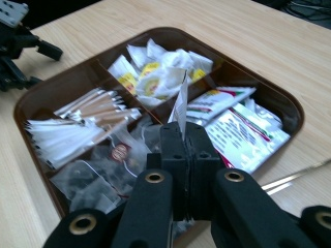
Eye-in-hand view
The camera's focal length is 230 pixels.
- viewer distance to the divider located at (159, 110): 0.26 m
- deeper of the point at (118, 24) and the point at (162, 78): The point at (118, 24)
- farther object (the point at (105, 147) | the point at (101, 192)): The point at (105, 147)
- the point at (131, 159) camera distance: 0.21 m
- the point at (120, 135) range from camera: 0.24 m
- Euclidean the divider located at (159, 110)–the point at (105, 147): 0.07 m
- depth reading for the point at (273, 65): 0.37 m
